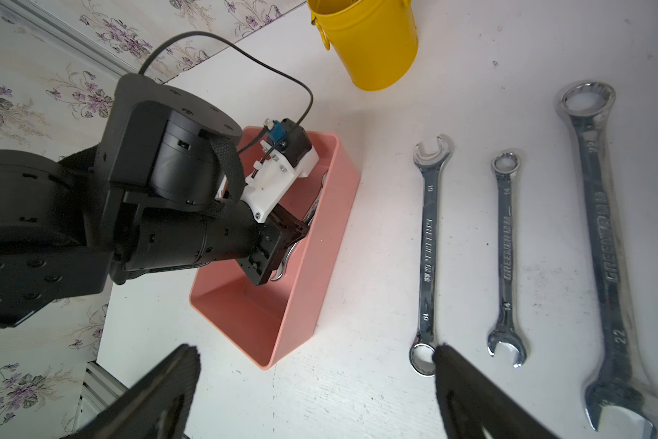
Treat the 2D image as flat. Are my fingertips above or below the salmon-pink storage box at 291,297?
In the 2D image, the fingertips are below the salmon-pink storage box at 291,297.
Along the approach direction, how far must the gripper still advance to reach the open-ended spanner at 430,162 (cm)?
It's 20.8cm.
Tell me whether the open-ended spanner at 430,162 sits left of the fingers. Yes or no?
no
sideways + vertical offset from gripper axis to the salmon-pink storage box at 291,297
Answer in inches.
It's 0.7in to the left and 3.3in down in the gripper's frame.
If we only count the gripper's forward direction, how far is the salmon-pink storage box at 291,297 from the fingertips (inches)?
4.7in.
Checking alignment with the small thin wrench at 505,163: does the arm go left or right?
My answer: right.
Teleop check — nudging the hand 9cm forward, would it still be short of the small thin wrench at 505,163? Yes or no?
yes
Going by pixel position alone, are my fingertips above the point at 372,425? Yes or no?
Yes.
